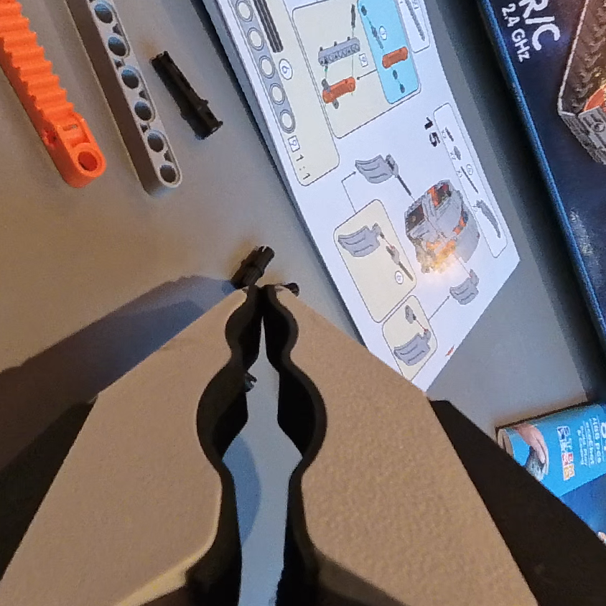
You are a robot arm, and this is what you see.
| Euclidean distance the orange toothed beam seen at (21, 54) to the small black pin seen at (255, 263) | 7 centimetres. |
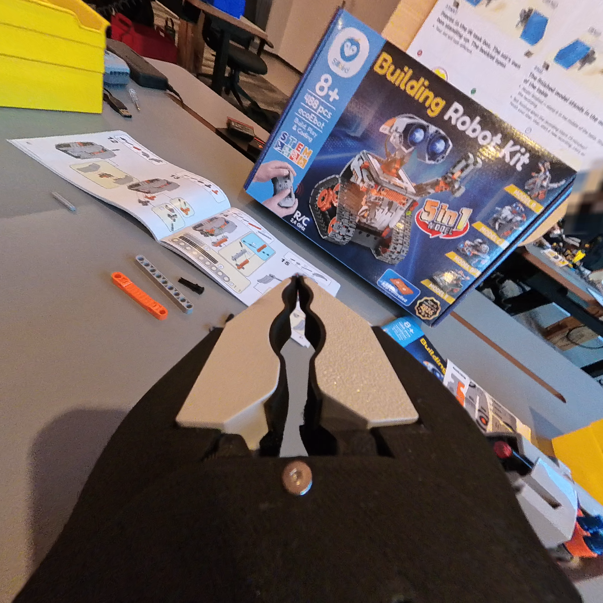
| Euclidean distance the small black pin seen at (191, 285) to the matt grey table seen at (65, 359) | 10 centimetres. |
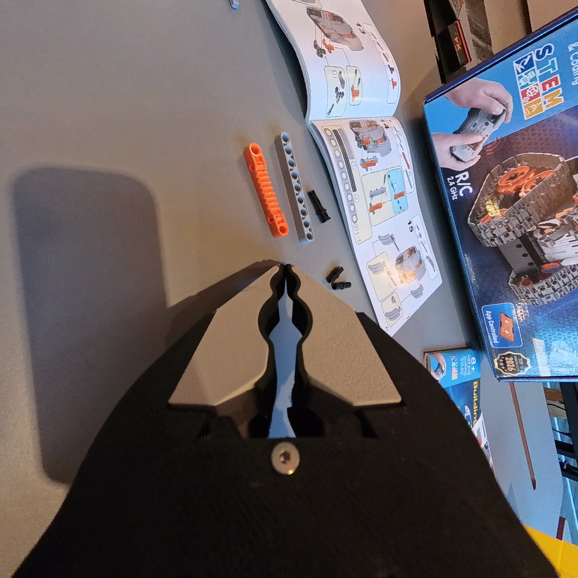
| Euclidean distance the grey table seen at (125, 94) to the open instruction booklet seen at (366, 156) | 17 centimetres. |
